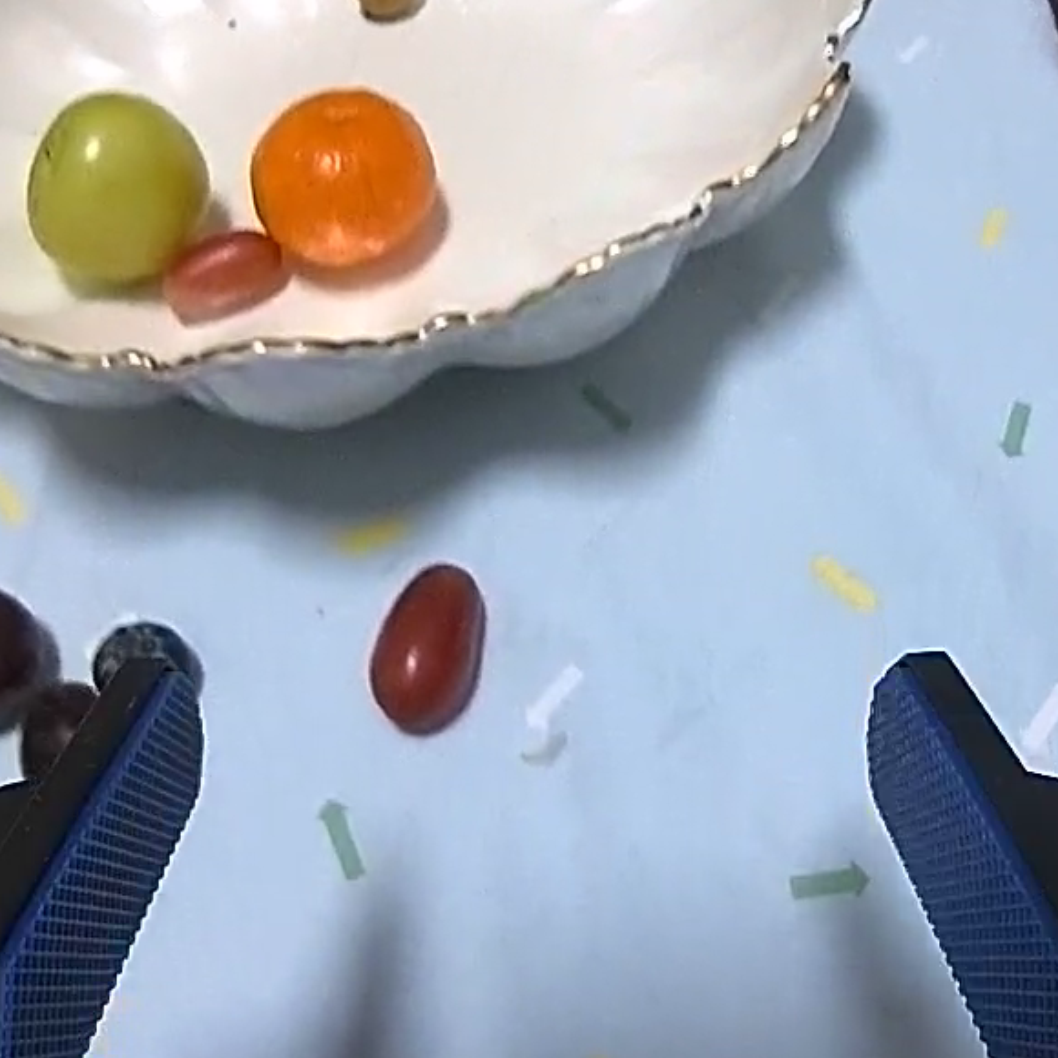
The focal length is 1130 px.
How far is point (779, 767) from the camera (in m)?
0.196
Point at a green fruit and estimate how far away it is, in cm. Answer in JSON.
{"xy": [115, 172], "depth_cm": 25.3}
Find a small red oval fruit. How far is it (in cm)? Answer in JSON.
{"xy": [429, 648], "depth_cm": 20.5}
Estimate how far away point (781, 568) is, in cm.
22.3
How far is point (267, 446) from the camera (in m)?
0.257
